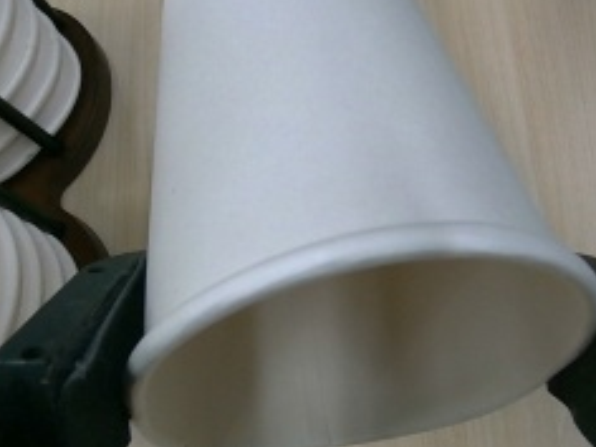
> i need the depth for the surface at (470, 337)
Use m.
Roughly 0.094 m.
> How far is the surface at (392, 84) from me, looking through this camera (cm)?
Close to 7.3 cm.
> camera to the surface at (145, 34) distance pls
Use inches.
Somewhere near 10.2 in.
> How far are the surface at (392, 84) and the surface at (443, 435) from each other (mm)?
Roughly 140 mm in a straight line.
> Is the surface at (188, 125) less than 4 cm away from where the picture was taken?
No.
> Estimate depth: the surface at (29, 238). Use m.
Its depth is about 0.191 m.
